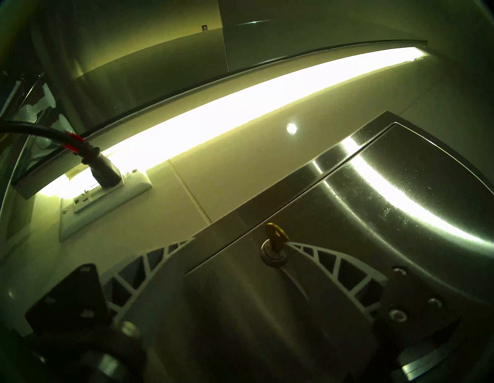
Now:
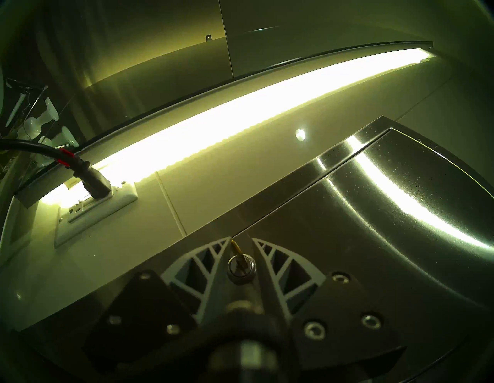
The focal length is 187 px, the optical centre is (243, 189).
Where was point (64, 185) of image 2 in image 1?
[65, 176]
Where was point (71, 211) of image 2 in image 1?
[77, 201]
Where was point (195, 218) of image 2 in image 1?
[218, 205]
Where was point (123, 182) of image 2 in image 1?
[134, 170]
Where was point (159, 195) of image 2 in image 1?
[175, 183]
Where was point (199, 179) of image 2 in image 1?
[215, 167]
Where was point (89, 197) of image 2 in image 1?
[96, 186]
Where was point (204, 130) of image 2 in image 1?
[212, 120]
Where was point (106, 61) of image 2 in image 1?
[98, 50]
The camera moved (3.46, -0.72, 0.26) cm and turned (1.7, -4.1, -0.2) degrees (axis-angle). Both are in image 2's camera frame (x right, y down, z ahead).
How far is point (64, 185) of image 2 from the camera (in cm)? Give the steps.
In image 1: (65, 176)
Lens distortion: too large to triangulate
Estimated depth: about 23.9 cm
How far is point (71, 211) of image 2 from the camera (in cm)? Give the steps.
In image 1: (77, 201)
Lens distortion: too large to triangulate
Estimated depth: about 20.8 cm
